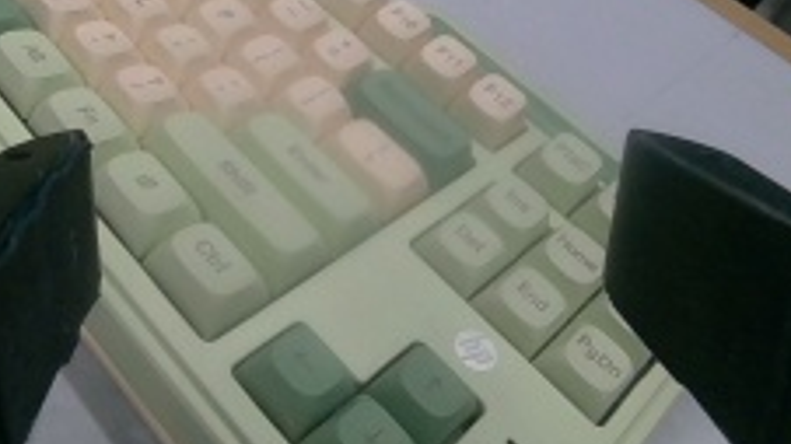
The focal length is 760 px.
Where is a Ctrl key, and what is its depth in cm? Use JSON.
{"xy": [204, 270], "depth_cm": 15.7}
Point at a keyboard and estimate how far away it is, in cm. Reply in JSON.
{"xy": [393, 382], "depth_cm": 15.2}
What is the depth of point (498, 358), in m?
0.168
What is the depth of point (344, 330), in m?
0.163
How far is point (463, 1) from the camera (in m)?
0.334
